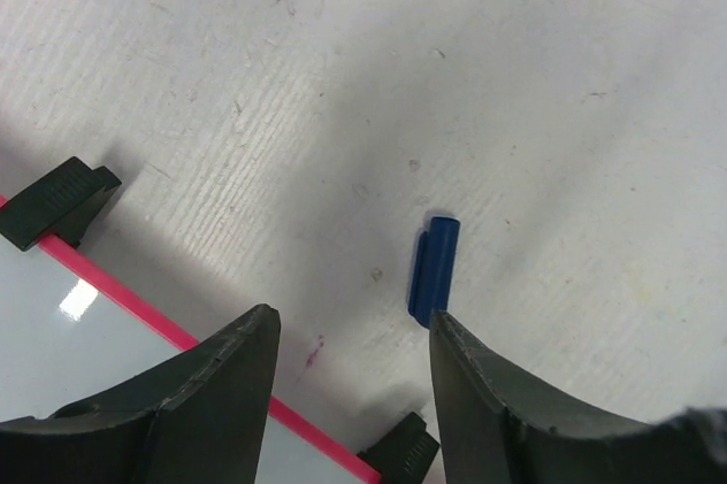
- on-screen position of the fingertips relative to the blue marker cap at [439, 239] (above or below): below
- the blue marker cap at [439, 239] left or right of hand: right
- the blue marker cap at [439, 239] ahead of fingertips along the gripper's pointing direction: 4.1 centimetres
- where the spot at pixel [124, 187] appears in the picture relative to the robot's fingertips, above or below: above
